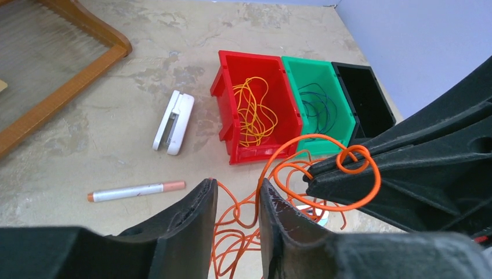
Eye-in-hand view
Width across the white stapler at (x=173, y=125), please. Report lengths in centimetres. About 3.6 centimetres
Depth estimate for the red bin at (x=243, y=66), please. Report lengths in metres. About 0.434 metres
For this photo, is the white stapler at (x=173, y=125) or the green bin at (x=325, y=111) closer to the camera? The white stapler
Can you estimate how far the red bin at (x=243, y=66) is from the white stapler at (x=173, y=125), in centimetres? About 15.8 centimetres
